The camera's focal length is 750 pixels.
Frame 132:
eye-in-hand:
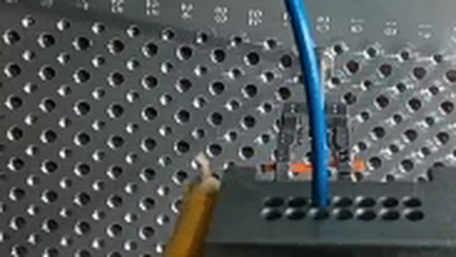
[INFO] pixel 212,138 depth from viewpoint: 18.4 in.
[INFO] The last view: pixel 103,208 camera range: 19.3 in.
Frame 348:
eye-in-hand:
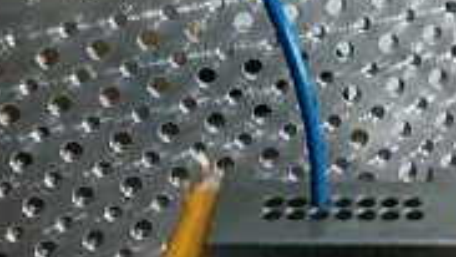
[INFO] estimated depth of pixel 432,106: 12.9 in.
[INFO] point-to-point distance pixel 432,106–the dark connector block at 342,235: 8.7 in.
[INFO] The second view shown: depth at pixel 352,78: 12.7 in.
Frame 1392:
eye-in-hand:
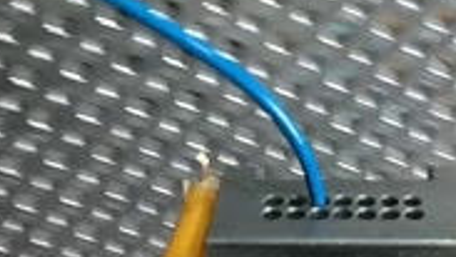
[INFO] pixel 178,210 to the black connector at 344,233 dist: 8.7 in.
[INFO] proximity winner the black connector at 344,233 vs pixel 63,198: The black connector at 344,233.
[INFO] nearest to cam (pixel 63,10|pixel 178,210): Pixel 63,10.
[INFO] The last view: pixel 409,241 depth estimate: 4.6 in.
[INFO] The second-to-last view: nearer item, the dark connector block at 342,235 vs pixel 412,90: The dark connector block at 342,235.
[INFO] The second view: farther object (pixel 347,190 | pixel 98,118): Pixel 98,118.
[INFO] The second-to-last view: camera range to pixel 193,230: 5.1 in.
